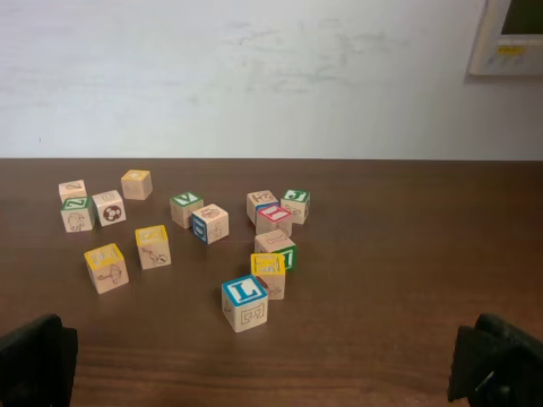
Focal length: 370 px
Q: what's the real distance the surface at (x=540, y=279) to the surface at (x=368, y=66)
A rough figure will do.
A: Roughly 0.36 meters.
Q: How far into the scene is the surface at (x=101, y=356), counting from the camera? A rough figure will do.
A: The depth is 0.28 meters.
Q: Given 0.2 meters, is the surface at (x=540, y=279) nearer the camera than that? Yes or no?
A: No.
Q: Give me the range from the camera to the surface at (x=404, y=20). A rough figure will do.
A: Roughly 0.55 meters from the viewpoint.
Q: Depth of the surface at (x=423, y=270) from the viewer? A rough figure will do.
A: Somewhere near 0.39 meters.
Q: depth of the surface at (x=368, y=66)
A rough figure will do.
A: The depth is 0.57 meters.
